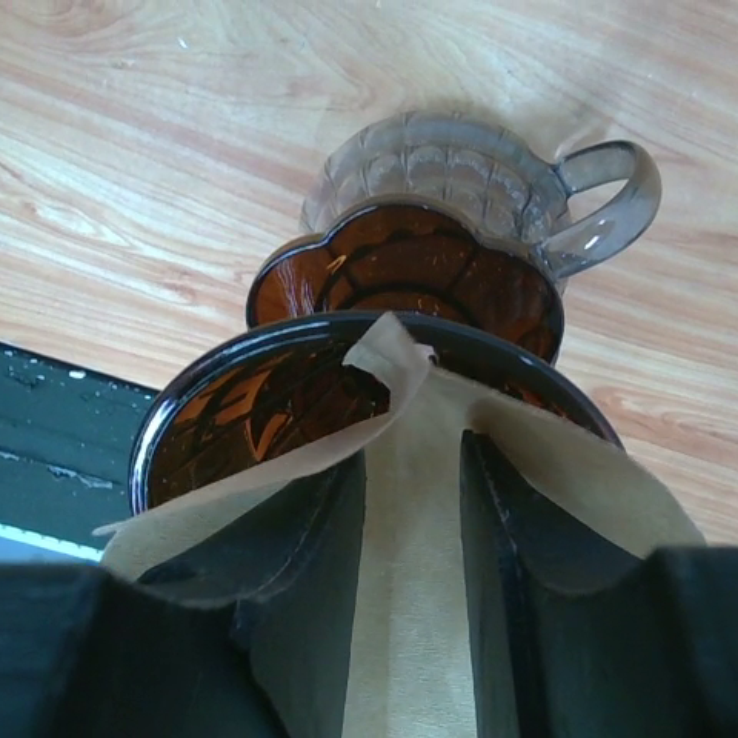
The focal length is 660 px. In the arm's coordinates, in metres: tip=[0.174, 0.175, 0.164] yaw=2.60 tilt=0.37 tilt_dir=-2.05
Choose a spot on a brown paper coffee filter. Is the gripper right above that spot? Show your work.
Brown paper coffee filter: pixel (429, 615)
Spot straight below the gripper: (385, 445)
Error right in the picture ≈ 0.009 m
Error up in the picture ≈ -0.027 m
Picture right, in the arm's axes = (cos(yaw), sin(yaw)) = (cos(2.60), sin(2.60)) = (-0.857, 0.516)
Picture up, in the arm's axes = (-sin(yaw), cos(yaw)) = (-0.516, -0.857)
Move = error right × picture right + error up × picture up = 0.009 × (-0.857, 0.516) + (-0.027) × (-0.516, -0.857) = (0.006, 0.028) m
Goal = tip + move = (0.174, 0.175) + (0.006, 0.028) = (0.180, 0.203) m
Distance to move = √(0.006² + 0.028²) = 0.029 m
Lined up (within 0.02 m)? 0.029 ≥ 0.02, so no
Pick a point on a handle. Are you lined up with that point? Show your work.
Handle: pixel (606, 231)
Spot straight below the gripper: (385, 445)
Error right in the picture ≈ 0.061 m
Error up in the picture ≈ 0.029 m
Picture right, in the arm's axes = (cos(yaw), sin(yaw)) = (cos(2.60), sin(2.60)) = (-0.857, 0.516)
Picture up, in the arm's axes = (-sin(yaw), cos(yaw)) = (-0.516, -0.857)
Move = error right × picture right + error up × picture up = 0.061 × (-0.857, 0.516) + 0.029 × (-0.516, -0.857) = (-0.067, 0.007) m
Goal = tip + move = (0.174, 0.175) + (-0.067, 0.007) = (0.107, 0.182) m
Distance to move = √((-0.067)² + 0.007²) = 0.067 m
Lined up (within 0.02 m)? 0.067 ≥ 0.02, so no
